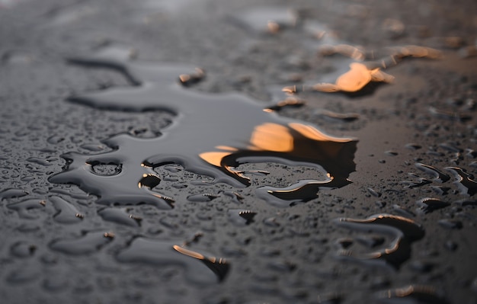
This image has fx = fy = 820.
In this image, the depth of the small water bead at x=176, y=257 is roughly 17 centimeters.
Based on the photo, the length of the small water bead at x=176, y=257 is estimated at 2 centimeters.
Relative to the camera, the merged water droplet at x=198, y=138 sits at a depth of 20 centimeters.
